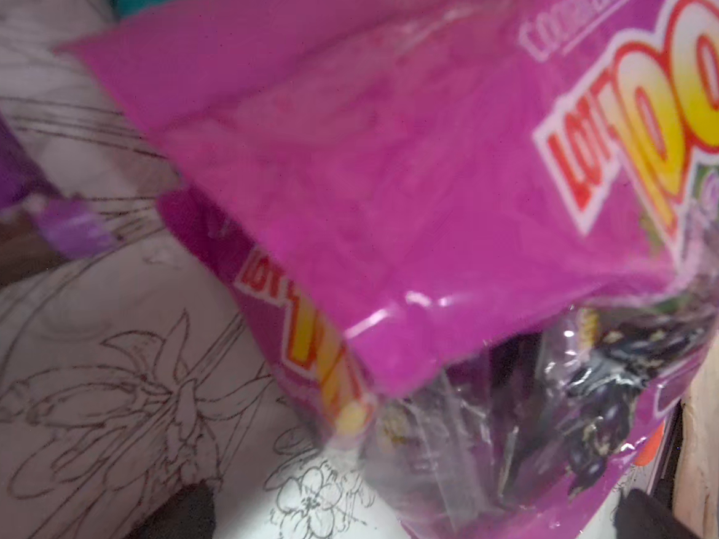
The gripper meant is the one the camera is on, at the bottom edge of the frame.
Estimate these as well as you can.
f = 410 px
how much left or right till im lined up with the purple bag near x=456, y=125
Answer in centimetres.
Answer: 0.5 centimeters to the right
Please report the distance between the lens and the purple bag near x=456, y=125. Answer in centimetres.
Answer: 4.8 centimeters
